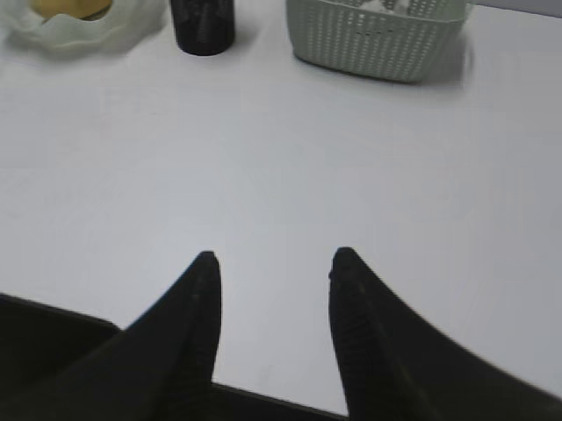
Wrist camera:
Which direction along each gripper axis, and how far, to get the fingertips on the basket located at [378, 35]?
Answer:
Shift 113 mm to the right, 37 mm up and 385 mm forward.
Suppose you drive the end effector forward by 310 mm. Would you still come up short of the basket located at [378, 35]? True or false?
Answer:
True.
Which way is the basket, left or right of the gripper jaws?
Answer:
Confirmed: right.
